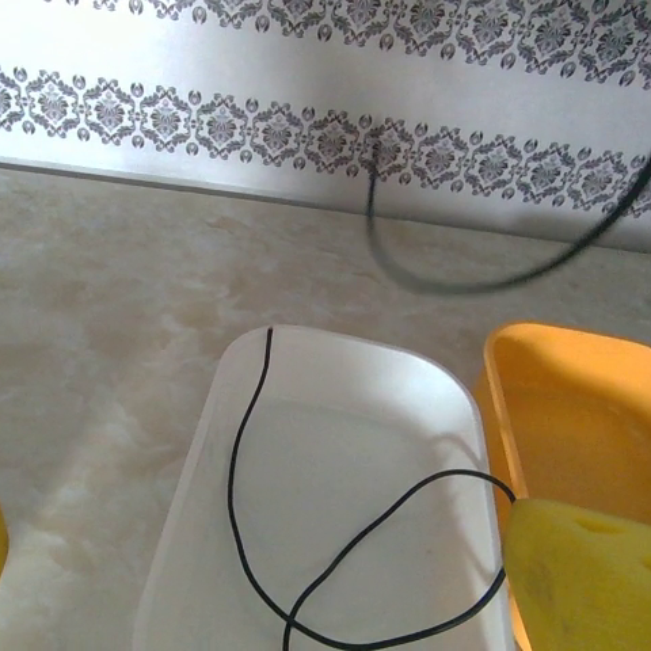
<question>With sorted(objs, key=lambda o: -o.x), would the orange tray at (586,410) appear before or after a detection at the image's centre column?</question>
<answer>before</answer>
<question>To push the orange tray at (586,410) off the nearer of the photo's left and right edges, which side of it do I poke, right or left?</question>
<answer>left</answer>
